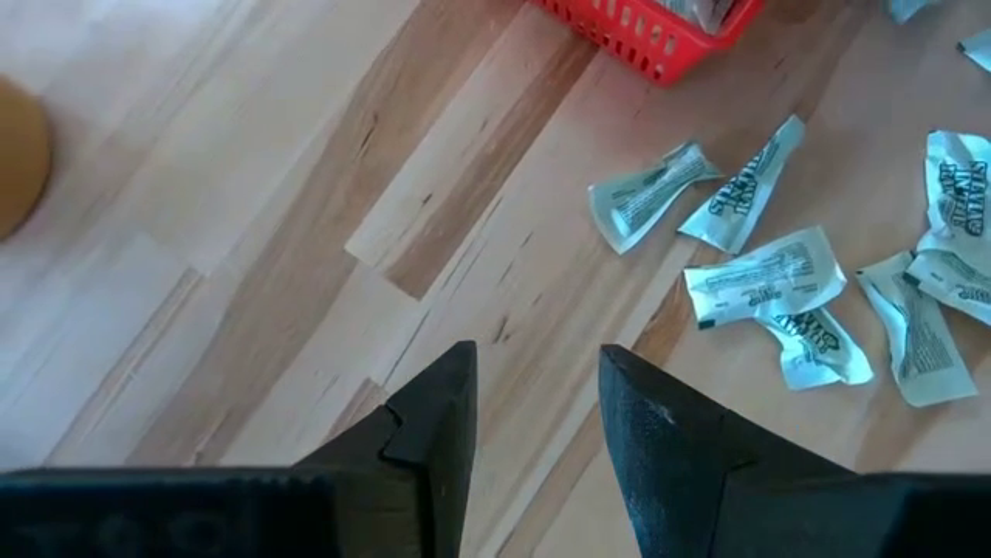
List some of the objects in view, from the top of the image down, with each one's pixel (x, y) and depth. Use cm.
1. red plastic basket: [661, 45]; 20.3 cm
2. white teal packet: [956, 165]; 21.6 cm
3. white teal packet: [624, 210]; 22.1 cm
4. white teal packet: [726, 219]; 21.6 cm
5. white teal packet: [798, 273]; 20.5 cm
6. white teal packet: [943, 276]; 20.7 cm
7. white teal packet: [816, 351]; 20.4 cm
8. white teal packet: [928, 369]; 20.4 cm

